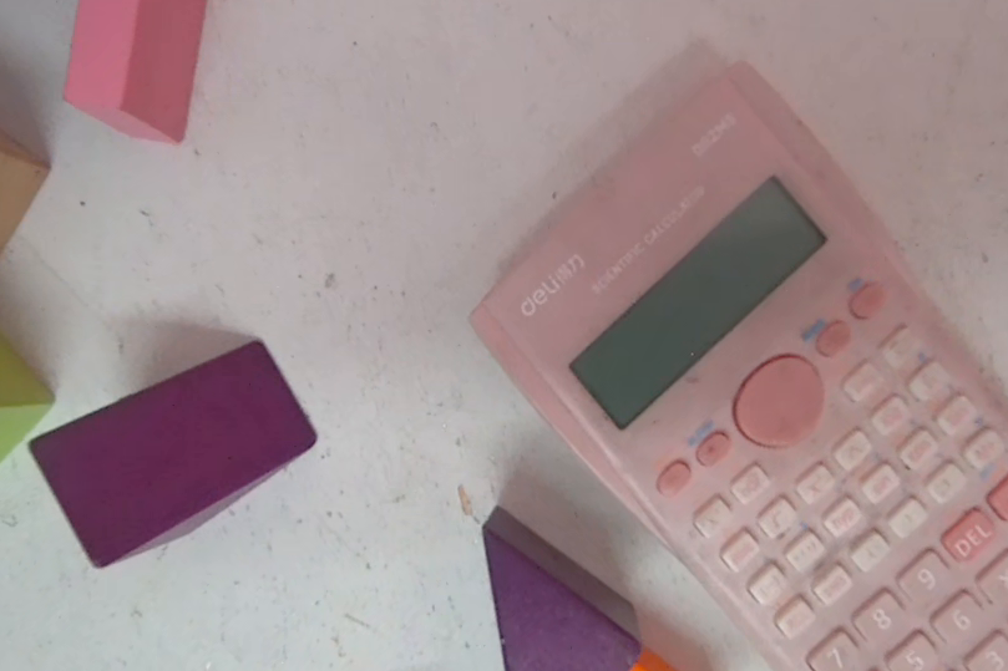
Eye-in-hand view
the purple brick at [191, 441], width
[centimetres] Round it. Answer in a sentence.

It measures about 3 centimeters.

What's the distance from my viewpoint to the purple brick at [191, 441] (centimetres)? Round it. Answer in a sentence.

It's about 19 centimeters away.

